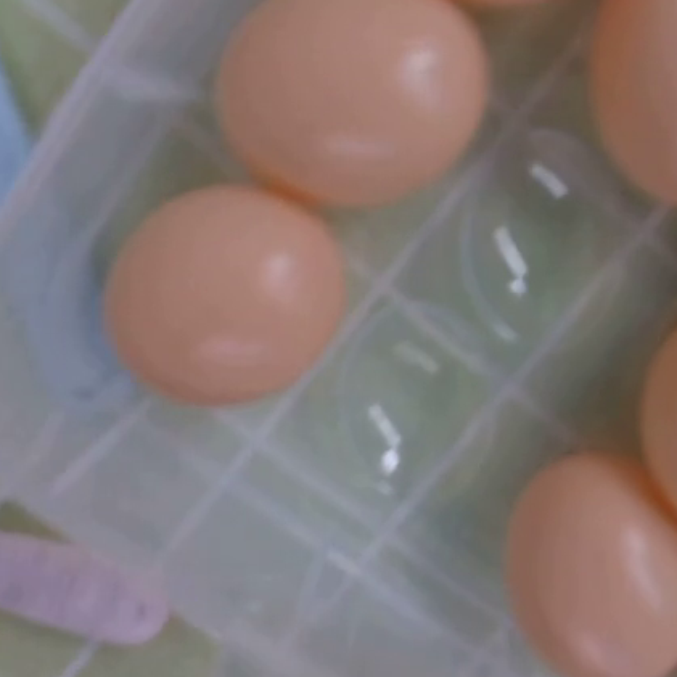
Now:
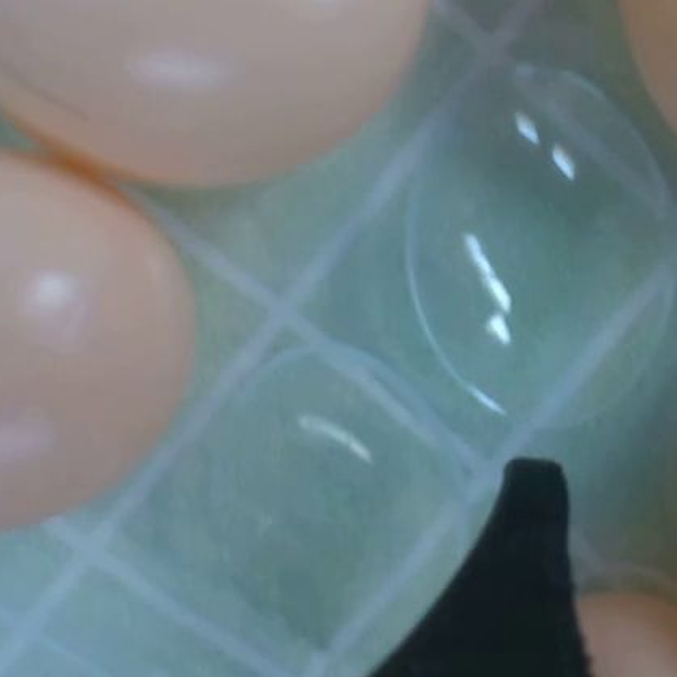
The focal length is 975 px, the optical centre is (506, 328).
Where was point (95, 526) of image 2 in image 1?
[260, 422]
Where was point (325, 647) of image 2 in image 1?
[405, 499]
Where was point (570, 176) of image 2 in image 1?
[564, 197]
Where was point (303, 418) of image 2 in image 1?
[394, 350]
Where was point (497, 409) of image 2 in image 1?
[517, 343]
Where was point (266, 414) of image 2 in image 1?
[370, 347]
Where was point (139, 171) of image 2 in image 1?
[330, 196]
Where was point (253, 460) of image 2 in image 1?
[362, 378]
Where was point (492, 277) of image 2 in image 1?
[515, 256]
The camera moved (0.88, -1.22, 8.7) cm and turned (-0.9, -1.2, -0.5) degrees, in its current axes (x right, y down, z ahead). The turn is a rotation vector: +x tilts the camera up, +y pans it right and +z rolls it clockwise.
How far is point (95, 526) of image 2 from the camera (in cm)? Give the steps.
Same point in image 1: (260, 422)
Lens distortion: small
Corrected for the turn = (260, 422) rotated by (0.9, 1.2, 0.5) degrees = (281, 404)
Shift in x = 281 - 95 = 186 px
Pixels from centre = 281 - 506 = -225 px
Depth = (focal length * move right - pixels from centre * move ahead) / shift = (975 * 0.88 - (-225) * 8.7) / 186 = (858 - (-1957.5)) / 186 = 2815.5 / 186 = 15.1 cm
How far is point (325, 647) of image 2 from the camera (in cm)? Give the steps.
Same point in image 1: (405, 499)
Lens distortion: small
Corrected for the turn = (405, 499) rotated by (0.9, 1.2, 0.5) degrees = (424, 482)
Shift in y = 482 - 647 = -165 px
Pixels from centre = 482 - 328 = 154 px
Depth = (focal length * move down - pixels from centre * move ahead) / shift = (975 * (-1.22) - 154 * 8.7) / (-165) = (-1189.5 - 1339.8) / (-165) = -2529.3 / (-165) = 15.3 cm
